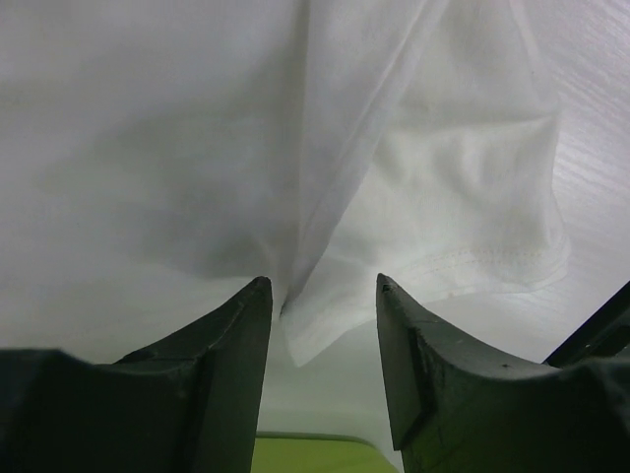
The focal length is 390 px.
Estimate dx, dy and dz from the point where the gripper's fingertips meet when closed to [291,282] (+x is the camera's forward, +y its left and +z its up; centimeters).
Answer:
(1.4, 1.3, 0.0)

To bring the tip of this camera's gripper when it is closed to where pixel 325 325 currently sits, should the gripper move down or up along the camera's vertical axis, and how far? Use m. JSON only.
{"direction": "down", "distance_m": 0.022}

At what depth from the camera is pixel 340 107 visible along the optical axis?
0.415 feet

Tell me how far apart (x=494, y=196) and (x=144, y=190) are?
134mm

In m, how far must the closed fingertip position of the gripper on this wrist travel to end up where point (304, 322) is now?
0.036

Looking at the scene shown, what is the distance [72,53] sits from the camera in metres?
0.104

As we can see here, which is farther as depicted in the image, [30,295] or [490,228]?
[490,228]

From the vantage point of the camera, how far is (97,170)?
123mm

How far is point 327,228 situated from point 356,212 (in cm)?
1.3

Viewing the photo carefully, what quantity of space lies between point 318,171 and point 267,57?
4.1cm

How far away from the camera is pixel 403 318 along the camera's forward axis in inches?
3.92

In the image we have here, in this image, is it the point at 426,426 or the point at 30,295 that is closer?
the point at 426,426

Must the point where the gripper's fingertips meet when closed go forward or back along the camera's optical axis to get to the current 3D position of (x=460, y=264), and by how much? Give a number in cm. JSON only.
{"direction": "forward", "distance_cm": 2.6}

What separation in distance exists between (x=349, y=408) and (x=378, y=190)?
5.65 inches

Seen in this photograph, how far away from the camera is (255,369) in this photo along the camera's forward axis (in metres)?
0.114

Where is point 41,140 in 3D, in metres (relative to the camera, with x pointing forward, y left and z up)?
(0.115, 0.084, 0.029)

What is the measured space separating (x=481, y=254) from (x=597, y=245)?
66 millimetres

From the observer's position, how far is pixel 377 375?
21.3cm

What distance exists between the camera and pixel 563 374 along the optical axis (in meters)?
0.037

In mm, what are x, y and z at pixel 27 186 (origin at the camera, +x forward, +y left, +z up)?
(121, 93, 16)

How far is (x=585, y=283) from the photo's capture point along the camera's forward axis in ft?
0.672

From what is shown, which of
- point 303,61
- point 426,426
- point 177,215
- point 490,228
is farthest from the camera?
point 490,228

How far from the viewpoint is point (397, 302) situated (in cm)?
11.2

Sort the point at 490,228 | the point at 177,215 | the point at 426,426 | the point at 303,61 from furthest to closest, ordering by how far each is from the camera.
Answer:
the point at 490,228
the point at 177,215
the point at 303,61
the point at 426,426

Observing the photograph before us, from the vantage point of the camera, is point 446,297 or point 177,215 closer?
point 177,215

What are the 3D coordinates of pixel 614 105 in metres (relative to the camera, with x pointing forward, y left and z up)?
(0.147, -0.114, 0.051)

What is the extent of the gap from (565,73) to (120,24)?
0.145 metres
